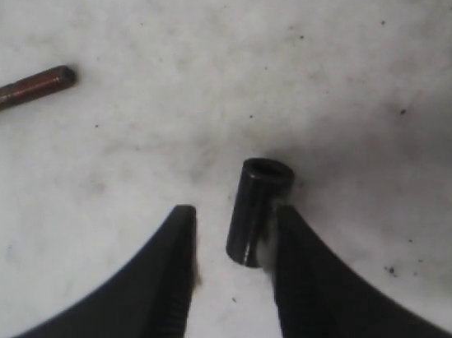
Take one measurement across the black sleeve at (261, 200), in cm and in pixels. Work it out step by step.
True span ≈ 3.7 cm
Edge pixels: (247, 266), (271, 160)
Apparent span = √((271 - 247)² + (266 - 160)²) = 109 px
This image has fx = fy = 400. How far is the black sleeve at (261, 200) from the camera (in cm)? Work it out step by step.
Depth = focal length · true span / apparent span = 400 · 3.7 / 109 = 13.6 cm
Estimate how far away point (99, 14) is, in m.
0.16
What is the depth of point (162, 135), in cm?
15.7
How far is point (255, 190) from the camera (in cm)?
13.1
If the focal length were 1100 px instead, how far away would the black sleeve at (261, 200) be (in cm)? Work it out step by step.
Depth = focal length · true span / apparent span = 1100 · 3.7 / 109 = 37.3 cm
